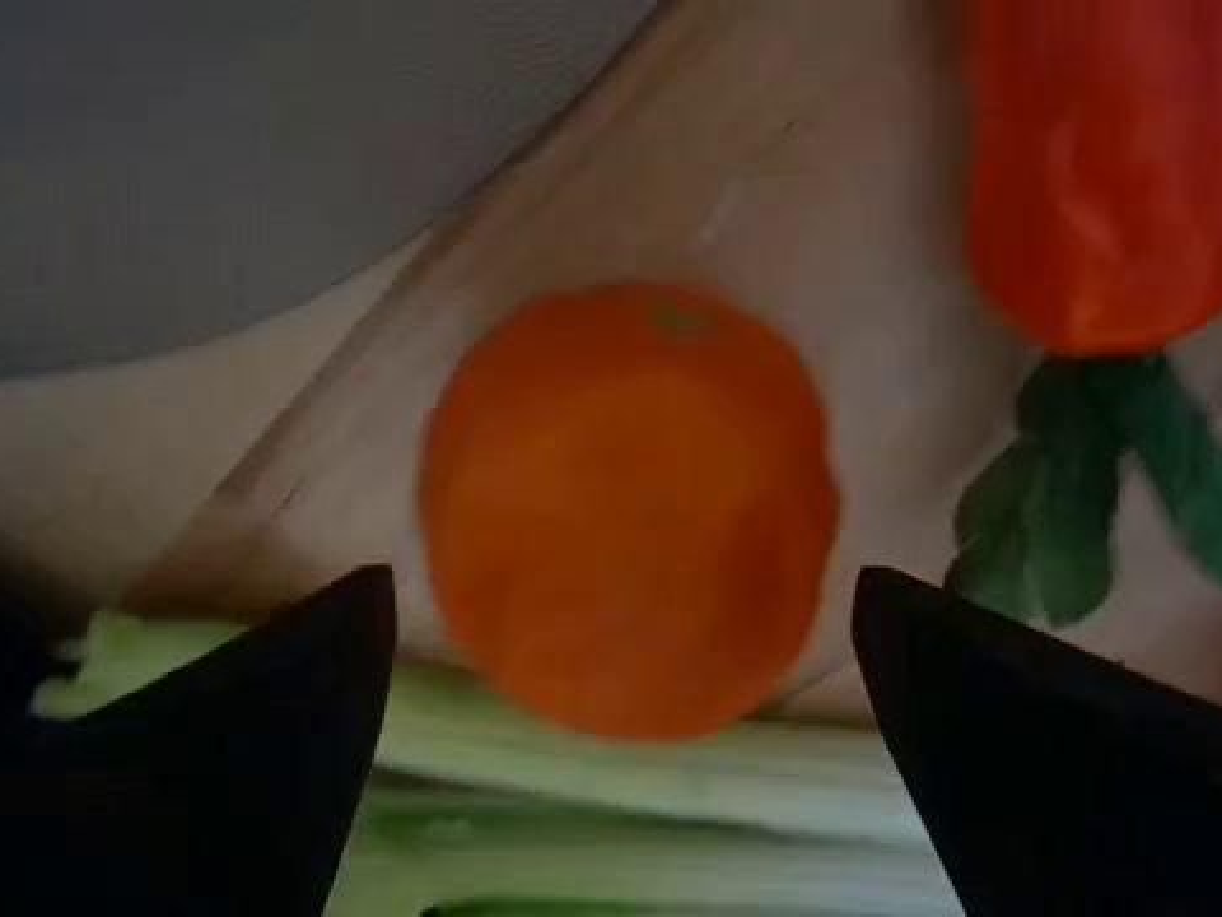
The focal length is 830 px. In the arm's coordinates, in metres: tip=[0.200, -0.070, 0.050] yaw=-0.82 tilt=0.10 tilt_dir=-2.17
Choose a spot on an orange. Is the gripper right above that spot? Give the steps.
Orange: pixel (627, 500)
Where the gripper would land: (630, 574)
Offset right in the picture ≈ 0.000 m
Offset up in the picture ≈ 0.010 m
Picture right, in the arm's axes = (cos(yaw), sin(yaw)) = (cos(-0.82), sin(-0.82)) = (0.682, -0.731)
Picture up, in the arm's axes = (-sin(yaw), cos(yaw)) = (0.731, 0.682)
Move = offset right × picture right + offset up × picture up = 0.000 × (0.682, -0.731) + 0.010 × (0.731, 0.682) = (0.007, 0.007) m
Target = tip + move = (0.200, -0.070) + (0.007, 0.007) = (0.207, -0.063) m
Length of the move = √(0.007² + 0.007²) = 0.010 m
Lined up (within 0.02 m)? 0.010 < 0.02, so yes
